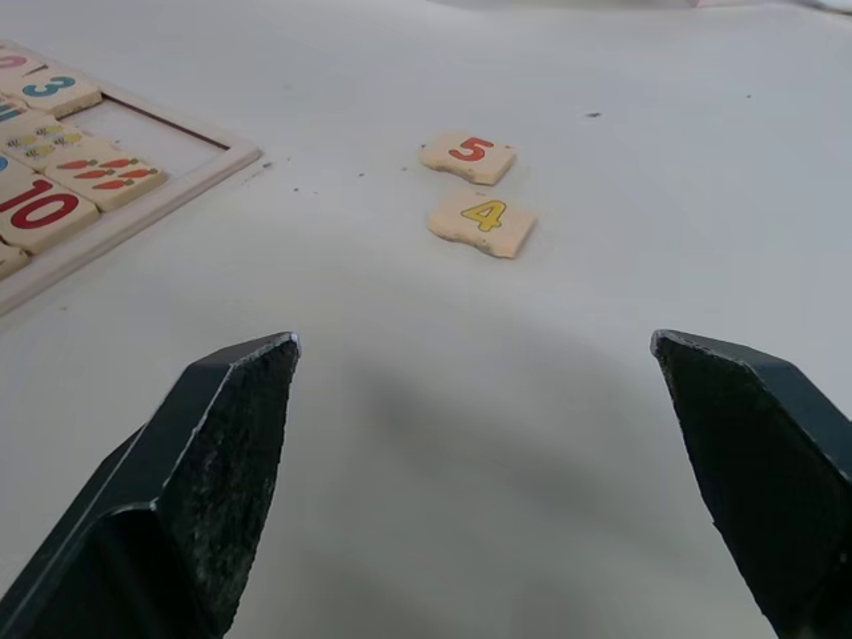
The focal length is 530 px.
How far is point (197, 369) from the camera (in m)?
0.074
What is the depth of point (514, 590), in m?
0.102
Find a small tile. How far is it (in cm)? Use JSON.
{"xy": [481, 220], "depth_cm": 19.7}
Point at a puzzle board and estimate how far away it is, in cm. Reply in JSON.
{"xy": [164, 153], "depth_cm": 21.5}
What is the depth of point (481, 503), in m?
0.118
